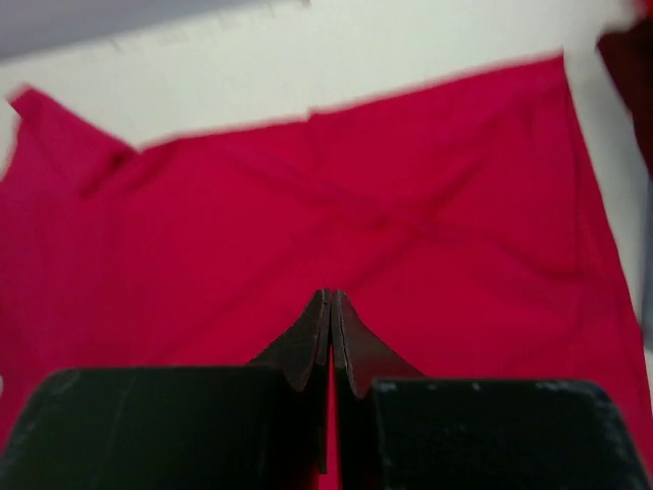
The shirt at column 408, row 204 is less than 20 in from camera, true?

Yes.

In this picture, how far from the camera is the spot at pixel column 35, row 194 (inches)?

The spot at pixel column 35, row 194 sits about 18.8 in away.

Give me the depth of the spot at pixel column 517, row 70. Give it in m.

Close to 0.347 m.

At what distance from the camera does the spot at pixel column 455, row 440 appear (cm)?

It's 3.1 cm away.

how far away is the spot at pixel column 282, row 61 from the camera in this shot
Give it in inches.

16.4 in or so.

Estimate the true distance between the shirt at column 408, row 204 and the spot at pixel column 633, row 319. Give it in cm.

Straight line: 18.7 cm.

